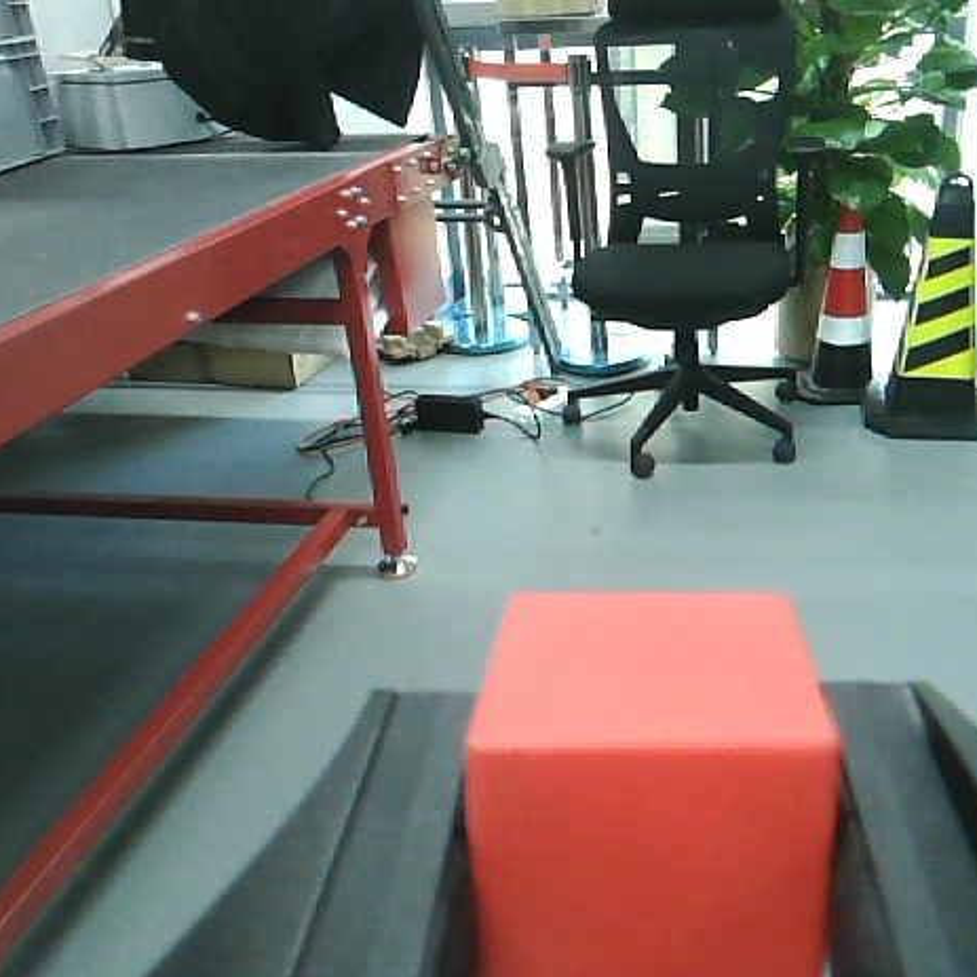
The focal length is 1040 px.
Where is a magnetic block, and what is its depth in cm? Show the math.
Position in the image: (653, 779)
Edges: (467, 802), (836, 802)
Apparent size = 836 - 467 = 369 px
Physical size ~ 3.1 cm
Distance from the camera = focal length * physical size / apparent size = 1040 * 3.1 / 369 = 8.7 cm
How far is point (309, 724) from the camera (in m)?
1.688
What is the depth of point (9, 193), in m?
1.792
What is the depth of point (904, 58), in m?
2.904
